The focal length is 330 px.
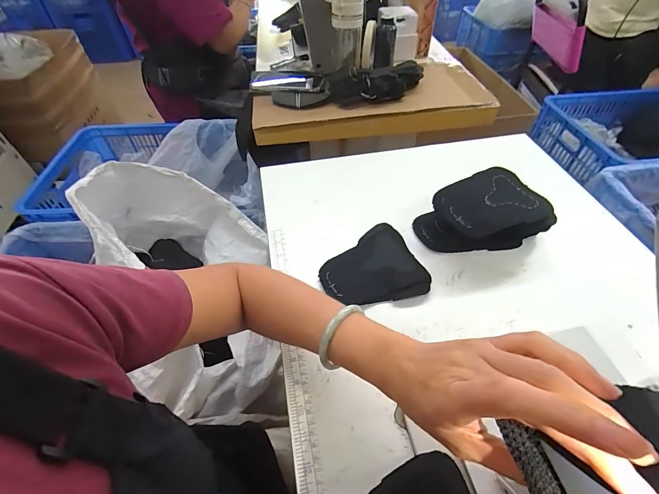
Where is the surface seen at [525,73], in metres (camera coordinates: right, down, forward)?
(0.893, -0.790, 1.486)

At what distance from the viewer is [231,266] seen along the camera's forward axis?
36.3 centimetres

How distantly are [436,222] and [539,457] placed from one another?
362 mm

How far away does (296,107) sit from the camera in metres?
0.714

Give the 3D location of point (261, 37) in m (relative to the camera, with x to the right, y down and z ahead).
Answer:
(-0.222, -0.686, 1.070)

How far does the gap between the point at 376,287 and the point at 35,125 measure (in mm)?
1682

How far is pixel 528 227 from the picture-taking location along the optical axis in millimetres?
431

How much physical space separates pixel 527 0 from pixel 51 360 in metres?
1.950

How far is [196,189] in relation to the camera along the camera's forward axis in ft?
2.311

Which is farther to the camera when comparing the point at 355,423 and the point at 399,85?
the point at 399,85

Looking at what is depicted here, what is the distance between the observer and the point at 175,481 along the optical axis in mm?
222

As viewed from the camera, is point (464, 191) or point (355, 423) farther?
point (464, 191)

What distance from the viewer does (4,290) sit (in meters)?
0.174

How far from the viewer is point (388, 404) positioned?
0.346 m

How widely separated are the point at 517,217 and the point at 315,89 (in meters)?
0.516

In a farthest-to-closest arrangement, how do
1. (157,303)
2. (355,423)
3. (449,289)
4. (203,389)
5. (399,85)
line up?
(399,85) → (203,389) → (449,289) → (355,423) → (157,303)

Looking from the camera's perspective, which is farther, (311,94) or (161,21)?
(161,21)

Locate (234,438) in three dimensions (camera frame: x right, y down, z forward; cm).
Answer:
(-12.5, 25.2, 43.1)

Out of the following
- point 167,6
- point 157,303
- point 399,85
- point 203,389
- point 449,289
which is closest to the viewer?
point 157,303

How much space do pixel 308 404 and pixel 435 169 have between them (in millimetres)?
502

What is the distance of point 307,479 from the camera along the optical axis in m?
0.305

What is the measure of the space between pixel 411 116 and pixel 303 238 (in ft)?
1.150

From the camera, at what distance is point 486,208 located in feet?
1.413
